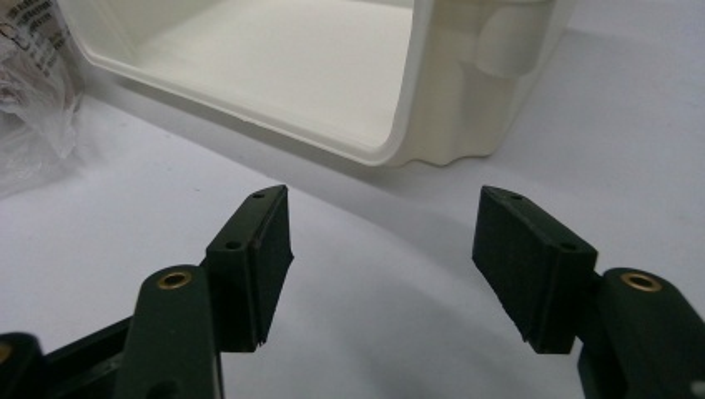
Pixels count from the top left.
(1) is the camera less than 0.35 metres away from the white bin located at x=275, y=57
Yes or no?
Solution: yes
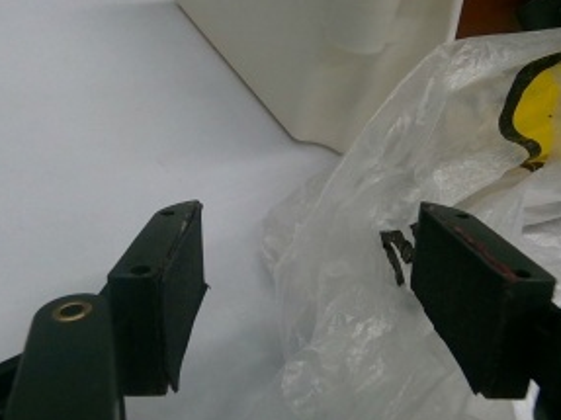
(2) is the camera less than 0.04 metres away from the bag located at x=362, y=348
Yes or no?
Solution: no
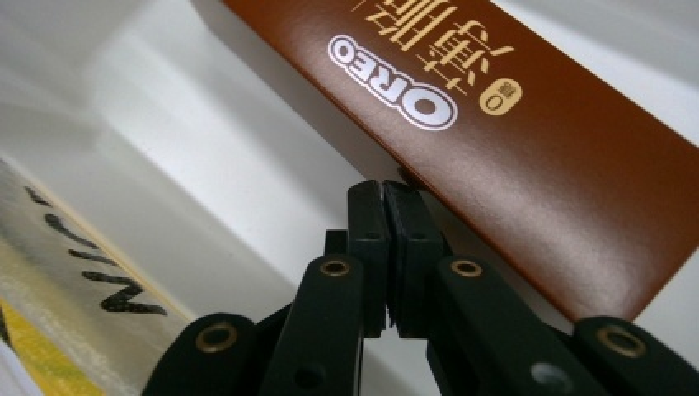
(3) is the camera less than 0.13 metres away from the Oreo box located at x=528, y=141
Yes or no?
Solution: yes
